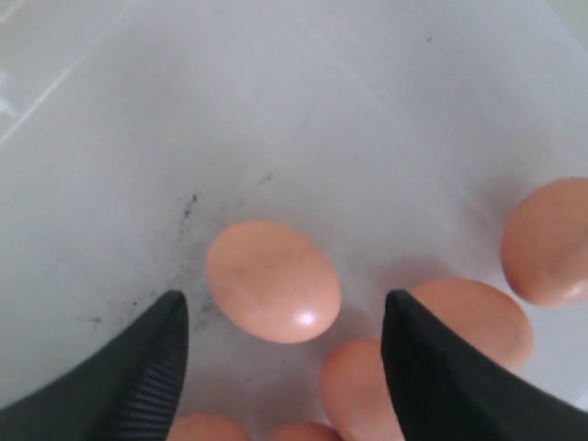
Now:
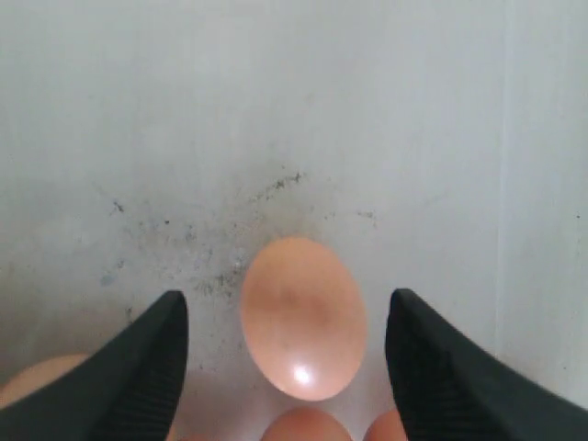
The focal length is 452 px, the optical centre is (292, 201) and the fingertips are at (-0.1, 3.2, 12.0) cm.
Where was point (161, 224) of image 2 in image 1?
[132, 307]
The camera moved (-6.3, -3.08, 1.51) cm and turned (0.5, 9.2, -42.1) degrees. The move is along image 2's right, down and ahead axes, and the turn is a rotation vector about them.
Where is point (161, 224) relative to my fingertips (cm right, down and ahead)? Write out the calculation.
In image 1: (132, 307)
Lens distortion: small
With the camera's turn undone = (132, 307) rotated by (-0.5, -9.2, 42.1) degrees = (16, 147)
Parallax in x = 16 − 161 = -145 px
Pixels from centre = 16 − 292 = -276 px
Depth = (focal length × move right − pixels from centre × move ahead) / parallax = (452 × (-6.3) − (-276) × 1.51) / (-145) = (-2847.6 − (-416.76)) / (-145) = -2430.84 / (-145) = 16.8 cm
Right of the camera = (x − centre x) × depth / focal length = (161 − 292) × 16.8 / 452 = -4.9 cm
Down from the camera = (y − centre y) × depth / focal length = (224 − 201) × 16.8 / 452 = 0.9 cm
From the fingertips = (right, down, depth) − fingertips = (-4.9, 0.9, 16.8) − (-0.1, 3.2, 12.0) = (-4.8, -2.3, 4.8) cm
Would the fingertips close on that exact spot? no
